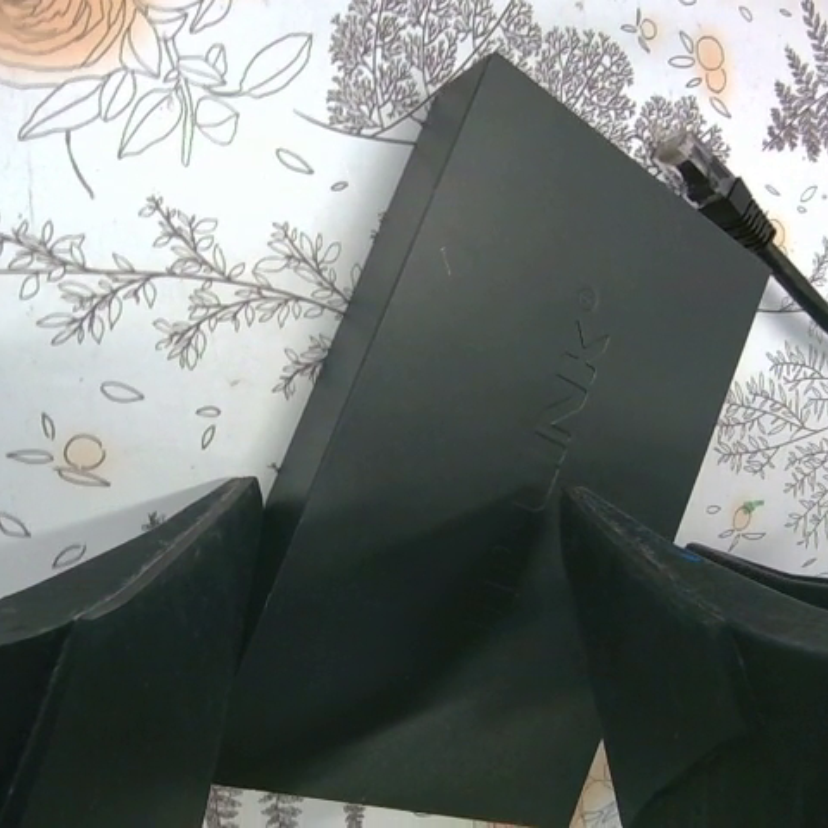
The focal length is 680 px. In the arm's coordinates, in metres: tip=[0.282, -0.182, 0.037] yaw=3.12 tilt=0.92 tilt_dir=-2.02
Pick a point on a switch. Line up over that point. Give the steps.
Switch: pixel (520, 447)
Where the gripper would land: (411, 501)
Offset right in the picture ≈ 0.023 m
Offset up in the picture ≈ 0.011 m
Picture right, in the arm's axes = (cos(yaw), sin(yaw)) = (cos(3.12), sin(3.12)) = (-1.000, 0.022)
Picture up, in the arm's axes = (-sin(yaw), cos(yaw)) = (-0.022, -1.000)
Move = offset right · picture right + offset up · picture up = 0.023 · (-1.000, 0.022) + 0.011 · (-0.022, -1.000) = (-0.023, -0.010) m
New position = tip + move = (0.282, -0.182) + (-0.023, -0.010) = (0.259, -0.192) m
Distance to move = √((-0.023)² + (-0.010)²) = 0.025 m
Lined up already (within 0.02 m)? 0.025 ≥ 0.02, so no
